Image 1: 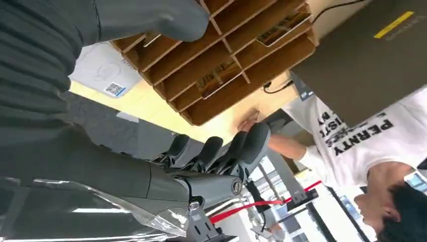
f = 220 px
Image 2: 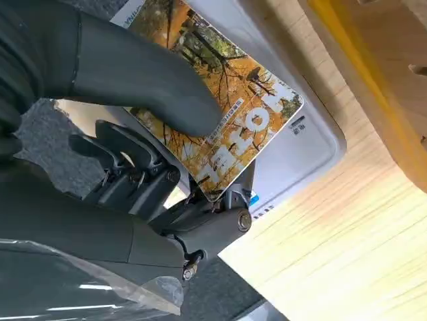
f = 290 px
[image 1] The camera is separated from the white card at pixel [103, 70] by 307 mm.
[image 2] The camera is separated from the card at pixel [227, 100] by 120 mm.
